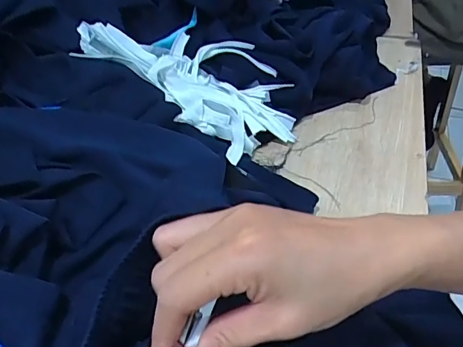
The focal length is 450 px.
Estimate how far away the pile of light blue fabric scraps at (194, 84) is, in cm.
54.8
